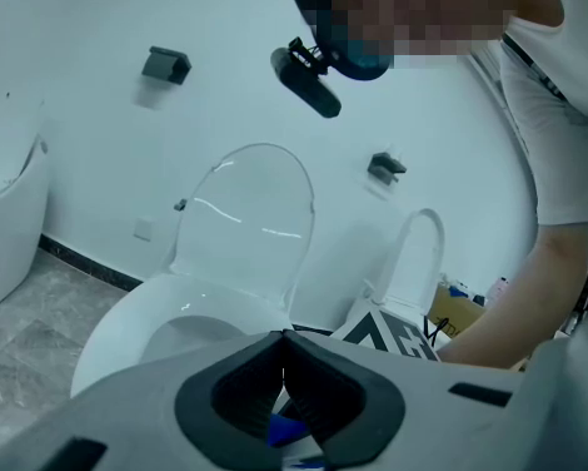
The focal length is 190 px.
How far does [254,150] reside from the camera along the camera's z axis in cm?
49.8

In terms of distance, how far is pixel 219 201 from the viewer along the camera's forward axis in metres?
0.471

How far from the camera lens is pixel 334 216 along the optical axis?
947 millimetres

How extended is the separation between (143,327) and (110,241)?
2.509 ft

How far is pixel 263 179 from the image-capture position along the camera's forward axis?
507mm

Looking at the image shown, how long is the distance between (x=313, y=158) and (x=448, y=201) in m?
1.092

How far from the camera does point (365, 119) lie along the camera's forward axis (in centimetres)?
87.8

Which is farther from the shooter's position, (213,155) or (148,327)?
(213,155)

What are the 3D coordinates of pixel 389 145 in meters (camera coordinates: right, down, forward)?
(0.505, -0.465, 0.896)

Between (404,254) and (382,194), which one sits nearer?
(404,254)

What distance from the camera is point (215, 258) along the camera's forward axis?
47.4 centimetres

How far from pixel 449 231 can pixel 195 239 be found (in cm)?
166.5

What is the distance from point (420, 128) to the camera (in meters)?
0.986

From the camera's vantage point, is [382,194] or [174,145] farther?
[382,194]

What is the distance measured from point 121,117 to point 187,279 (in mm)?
834

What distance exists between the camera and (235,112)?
70.8cm

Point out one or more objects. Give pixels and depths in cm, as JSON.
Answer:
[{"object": "toilet", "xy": [139, 325], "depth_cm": 23.0}]

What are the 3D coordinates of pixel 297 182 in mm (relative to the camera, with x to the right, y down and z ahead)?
(10, -154, 538)
